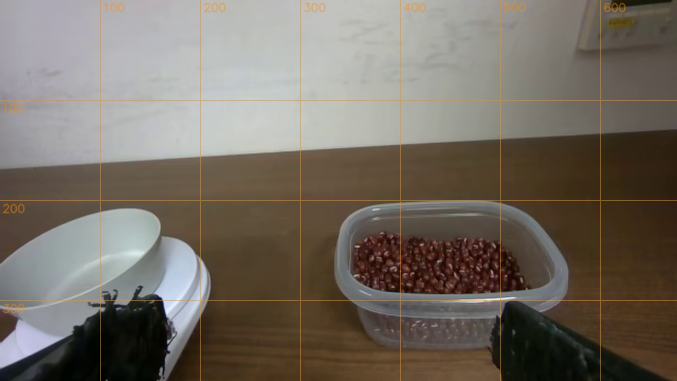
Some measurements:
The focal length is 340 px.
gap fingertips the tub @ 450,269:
0.204 meters
